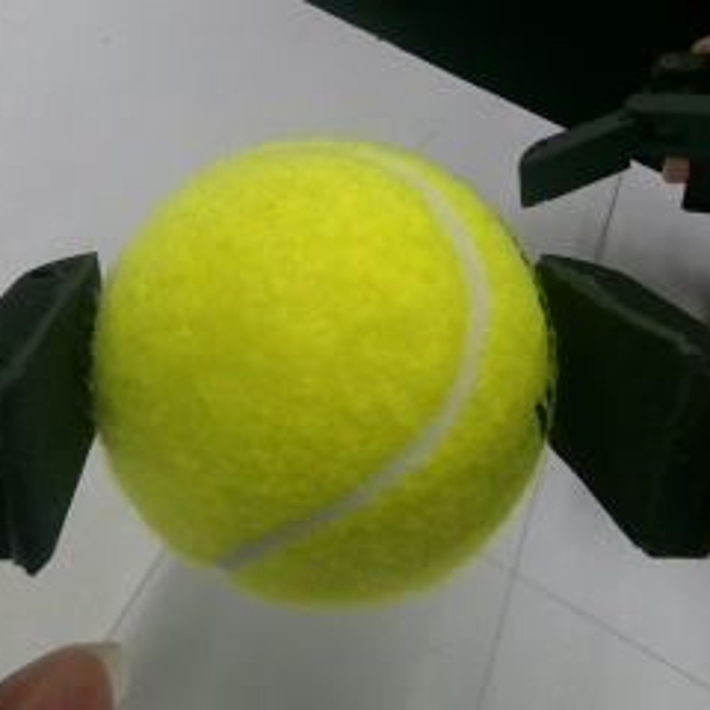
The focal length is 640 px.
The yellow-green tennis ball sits 7.9 centimeters from the camera.
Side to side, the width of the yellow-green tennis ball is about 6.5 centimeters.
